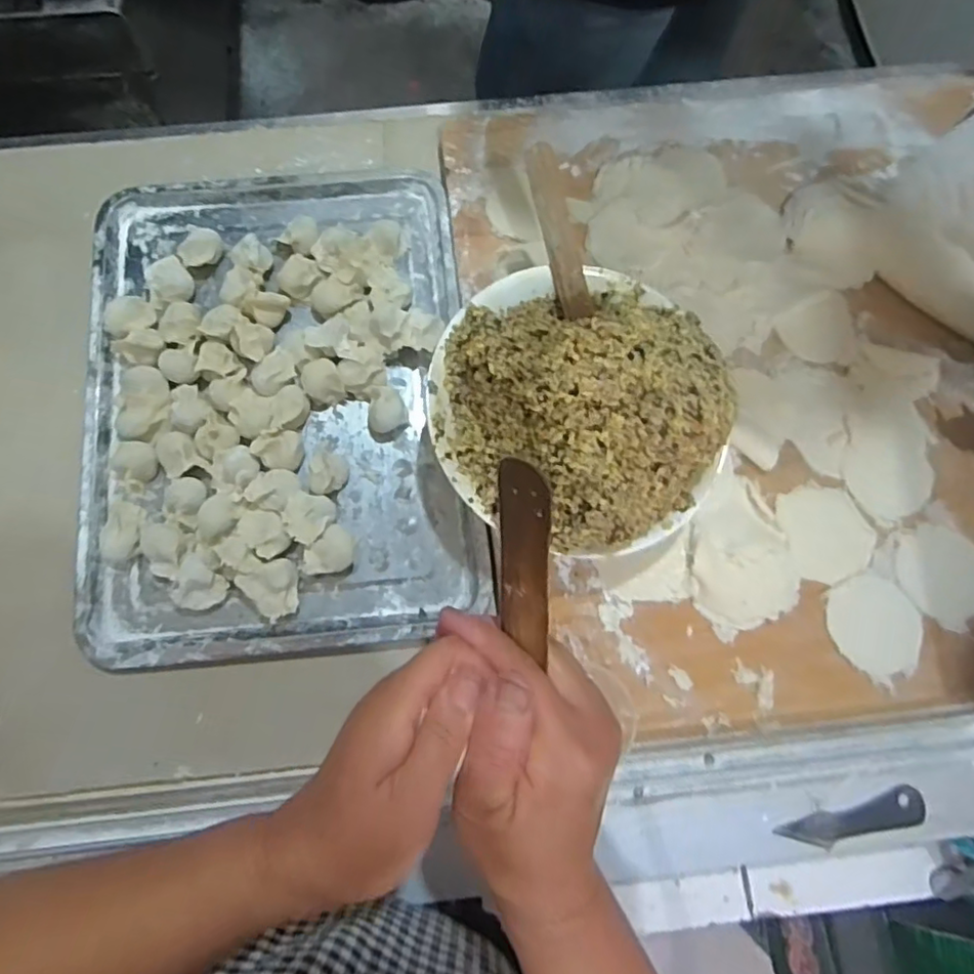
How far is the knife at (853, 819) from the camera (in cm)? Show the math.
Edge pixels: (777, 835), (923, 797)
Actual size across the view ≈ 10.5 cm
Size in the image = √((923 - 777)² + (835 - 797)²) = 151 px
Focal length ≈ 630 px
Distance from the camera = focal length × actual size / size in the image = 630 × 10.5 / 151 = 43.8 cm
